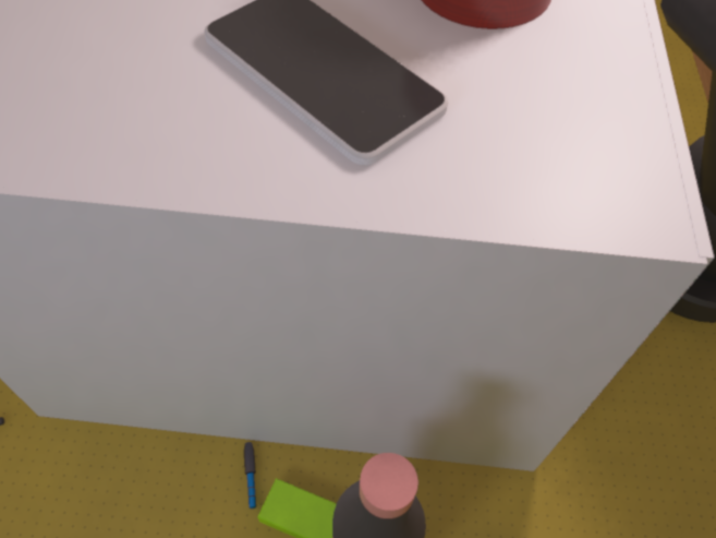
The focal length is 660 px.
is the plug located at [250, 473] more distant from the lens than the bottle located at [377, 529] Answer: Yes
Quick one: depth of point [546, 85], in cm? Answer: Its depth is about 37.7 cm.
nearer the camera? the block located at [299, 514] or the phone located at [327, 74] Answer: It looks like the phone is nearer.
how much deeper in the frame is point [232, 403] than point [106, 252]
[cm] Answer: Point [232, 403] sits 16.2 cm further back.
